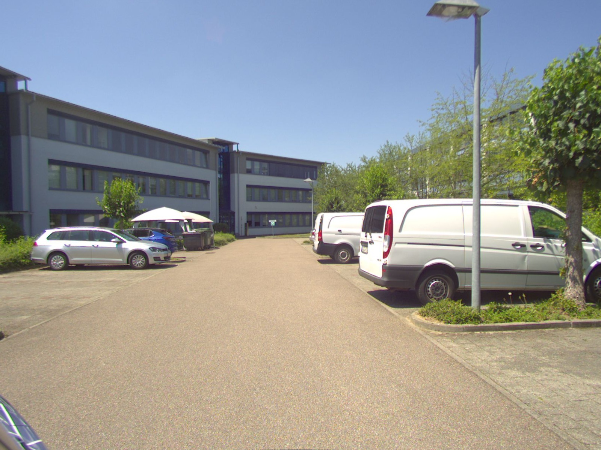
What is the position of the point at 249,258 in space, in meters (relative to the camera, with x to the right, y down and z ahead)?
(-2.36, 1.52, 17.50)

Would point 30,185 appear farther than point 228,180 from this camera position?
No

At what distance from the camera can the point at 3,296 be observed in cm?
828

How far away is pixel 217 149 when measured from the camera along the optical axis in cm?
4057

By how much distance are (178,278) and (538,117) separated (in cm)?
959

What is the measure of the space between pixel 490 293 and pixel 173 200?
32069mm

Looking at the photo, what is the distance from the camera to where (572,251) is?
6672 millimetres

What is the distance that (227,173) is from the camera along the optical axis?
4445cm

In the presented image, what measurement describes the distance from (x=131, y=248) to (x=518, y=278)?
11665mm

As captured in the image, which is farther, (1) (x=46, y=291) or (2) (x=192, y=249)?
(2) (x=192, y=249)

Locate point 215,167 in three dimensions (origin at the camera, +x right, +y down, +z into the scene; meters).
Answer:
(-9.36, -6.22, 41.23)

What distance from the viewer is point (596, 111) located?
17.0 feet

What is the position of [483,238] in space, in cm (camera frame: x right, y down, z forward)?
(263, 19, 537)

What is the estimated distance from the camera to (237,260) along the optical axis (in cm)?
1653

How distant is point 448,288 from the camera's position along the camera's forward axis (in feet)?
21.3

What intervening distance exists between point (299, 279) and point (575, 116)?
7.01 m

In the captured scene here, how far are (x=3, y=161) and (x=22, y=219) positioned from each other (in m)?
3.72

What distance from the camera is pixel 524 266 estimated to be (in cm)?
655

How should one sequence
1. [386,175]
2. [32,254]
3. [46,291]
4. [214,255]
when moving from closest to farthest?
[46,291] → [32,254] → [386,175] → [214,255]

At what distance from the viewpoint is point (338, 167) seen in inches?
1814

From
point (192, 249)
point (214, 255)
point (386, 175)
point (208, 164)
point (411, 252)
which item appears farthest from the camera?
point (208, 164)

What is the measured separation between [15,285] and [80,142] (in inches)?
796

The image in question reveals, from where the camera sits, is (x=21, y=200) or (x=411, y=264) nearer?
(x=411, y=264)
